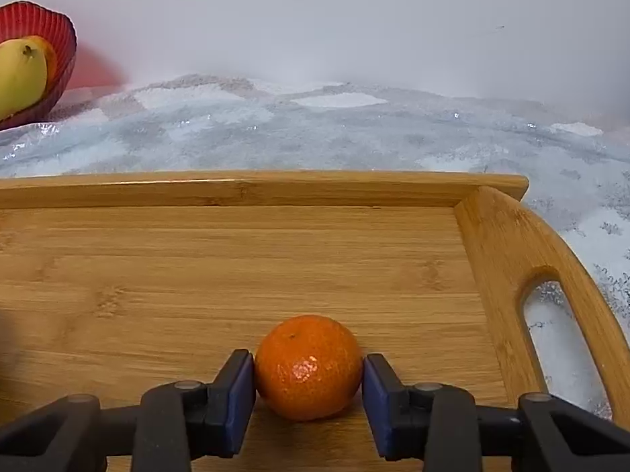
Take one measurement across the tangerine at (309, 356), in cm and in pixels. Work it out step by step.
Physical span ≈ 3.3 cm
Edges: (309, 314), (309, 421)
Apparent span = 421 - 314 = 107 px
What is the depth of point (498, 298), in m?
0.205
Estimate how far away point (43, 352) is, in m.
0.191
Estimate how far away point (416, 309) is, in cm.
21.0
